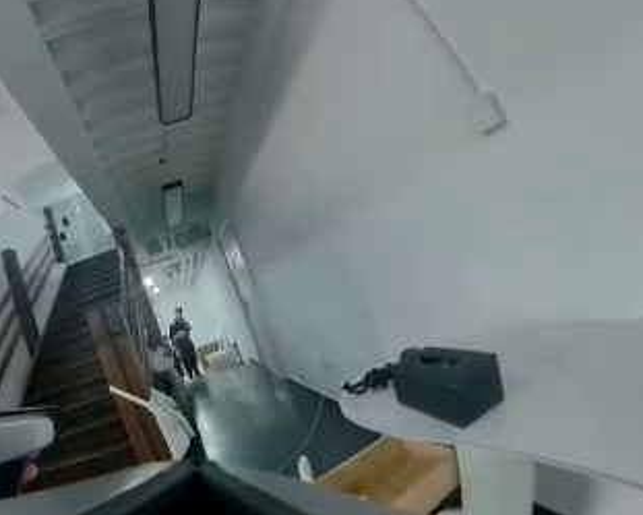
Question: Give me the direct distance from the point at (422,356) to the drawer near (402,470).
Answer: 0.35m

